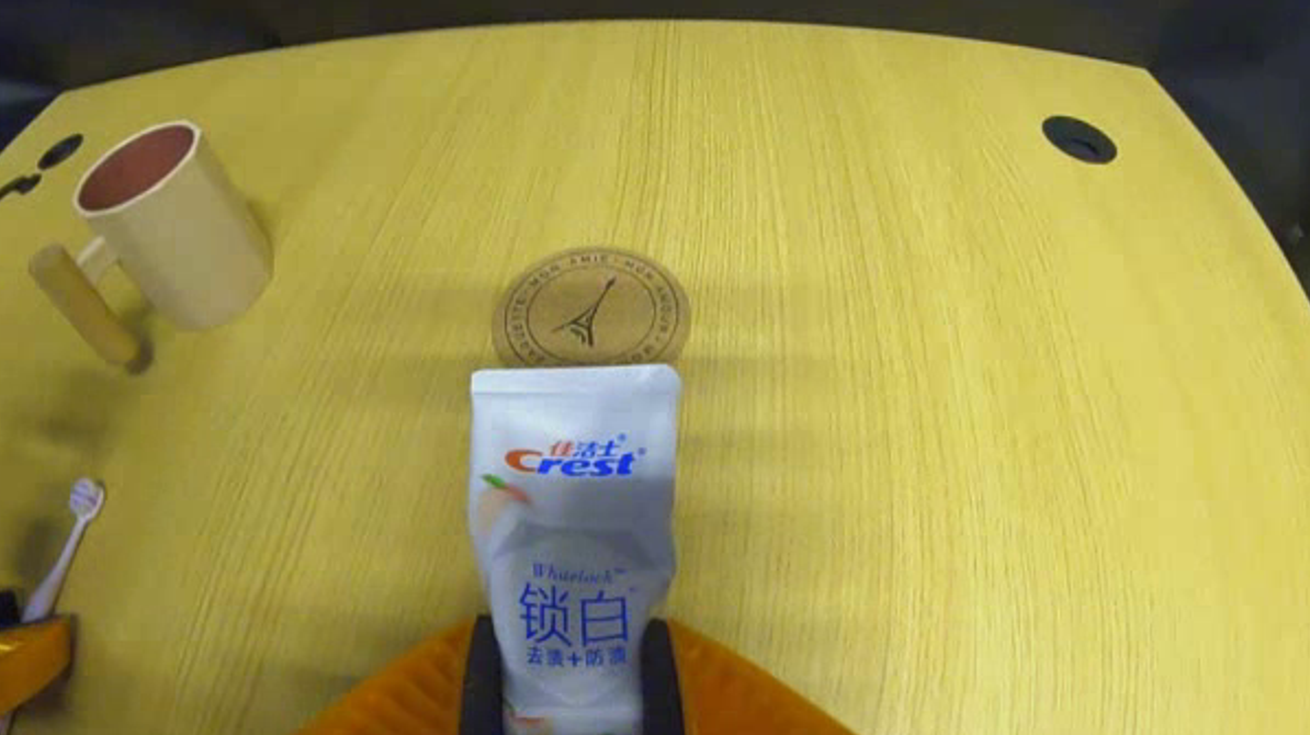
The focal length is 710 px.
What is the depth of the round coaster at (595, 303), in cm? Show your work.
True size ≈ 9.1 cm
Edge pixels: (501, 306), (687, 306)
Size in pixels = 687 - 501 = 186 px
Depth = focal length · true size / size in pixels = 710 · 9.1 / 186 = 34.7 cm
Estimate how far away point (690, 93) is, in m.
0.450
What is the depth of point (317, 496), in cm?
28.6
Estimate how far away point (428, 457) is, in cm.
29.4
